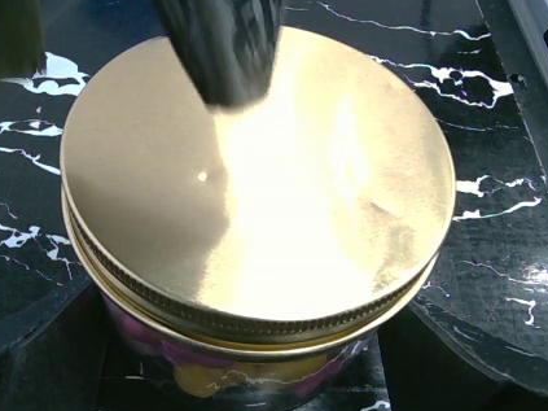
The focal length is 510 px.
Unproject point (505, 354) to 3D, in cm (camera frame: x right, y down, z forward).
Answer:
(4.0, 2.6, 8.8)

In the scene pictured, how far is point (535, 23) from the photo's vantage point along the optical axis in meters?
0.289

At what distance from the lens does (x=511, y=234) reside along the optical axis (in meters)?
0.191

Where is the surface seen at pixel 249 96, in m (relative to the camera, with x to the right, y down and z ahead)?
(-0.003, -0.014, 0.064)

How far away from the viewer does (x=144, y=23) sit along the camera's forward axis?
223 millimetres

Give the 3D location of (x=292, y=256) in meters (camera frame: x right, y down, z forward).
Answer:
(0.003, 0.009, 0.090)

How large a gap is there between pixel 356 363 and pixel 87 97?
0.350 feet

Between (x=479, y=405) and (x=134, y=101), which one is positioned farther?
(x=134, y=101)

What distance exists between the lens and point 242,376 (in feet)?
0.352

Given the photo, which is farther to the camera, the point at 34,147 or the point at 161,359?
the point at 34,147

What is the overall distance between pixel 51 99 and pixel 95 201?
0.391ft

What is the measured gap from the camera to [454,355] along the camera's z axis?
0.295 feet

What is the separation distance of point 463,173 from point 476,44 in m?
0.087

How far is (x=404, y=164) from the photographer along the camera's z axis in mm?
106

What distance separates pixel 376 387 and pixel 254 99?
0.114 metres

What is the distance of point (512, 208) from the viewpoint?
198mm

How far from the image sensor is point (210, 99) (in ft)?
0.212

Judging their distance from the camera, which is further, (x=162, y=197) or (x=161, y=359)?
(x=161, y=359)

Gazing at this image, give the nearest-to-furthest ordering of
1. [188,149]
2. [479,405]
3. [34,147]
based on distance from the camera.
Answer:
[479,405], [188,149], [34,147]

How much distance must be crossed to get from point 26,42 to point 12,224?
9.4 cm

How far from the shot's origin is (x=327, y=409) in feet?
0.472

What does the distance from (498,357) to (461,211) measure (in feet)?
0.375

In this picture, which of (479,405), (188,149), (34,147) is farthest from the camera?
(34,147)
